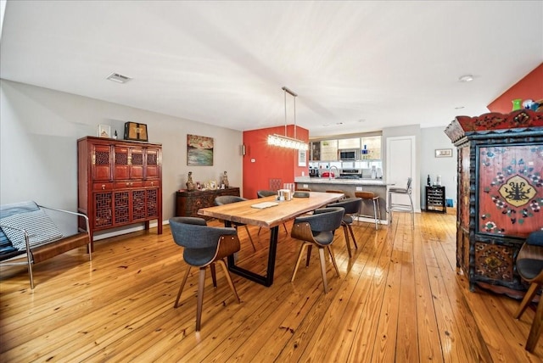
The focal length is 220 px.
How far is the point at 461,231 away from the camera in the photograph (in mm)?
2520

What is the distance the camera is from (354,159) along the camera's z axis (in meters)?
7.36

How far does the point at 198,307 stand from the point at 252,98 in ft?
10.4

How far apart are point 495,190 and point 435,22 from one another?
1.61m

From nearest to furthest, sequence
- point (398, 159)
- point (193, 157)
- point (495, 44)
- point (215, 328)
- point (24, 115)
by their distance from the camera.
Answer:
point (215, 328) → point (495, 44) → point (24, 115) → point (193, 157) → point (398, 159)

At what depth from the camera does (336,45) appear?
7.13 ft

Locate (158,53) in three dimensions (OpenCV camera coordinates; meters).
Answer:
(-1.19, -1.34, 2.34)

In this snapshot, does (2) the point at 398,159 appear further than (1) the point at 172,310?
Yes

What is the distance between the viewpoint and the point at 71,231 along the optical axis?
12.1 feet

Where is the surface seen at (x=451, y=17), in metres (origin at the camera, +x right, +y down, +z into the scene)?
(1.45, -1.32, 1.78)

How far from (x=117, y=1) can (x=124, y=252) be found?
122 inches

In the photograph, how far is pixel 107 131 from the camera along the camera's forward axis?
3809mm

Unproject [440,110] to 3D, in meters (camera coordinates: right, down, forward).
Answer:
(3.50, -1.47, 4.60)

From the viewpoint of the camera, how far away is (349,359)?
1436 mm

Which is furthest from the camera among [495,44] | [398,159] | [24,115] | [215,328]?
[398,159]

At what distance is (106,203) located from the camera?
3.53m

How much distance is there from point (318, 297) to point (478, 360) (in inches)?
44.1

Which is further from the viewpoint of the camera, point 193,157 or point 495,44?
point 193,157

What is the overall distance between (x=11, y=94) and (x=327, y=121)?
555 centimetres

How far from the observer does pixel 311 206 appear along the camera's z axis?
2.67 m

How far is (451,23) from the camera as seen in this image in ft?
6.08

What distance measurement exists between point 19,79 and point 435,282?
18.8 feet

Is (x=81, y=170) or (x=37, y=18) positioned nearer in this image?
(x=37, y=18)
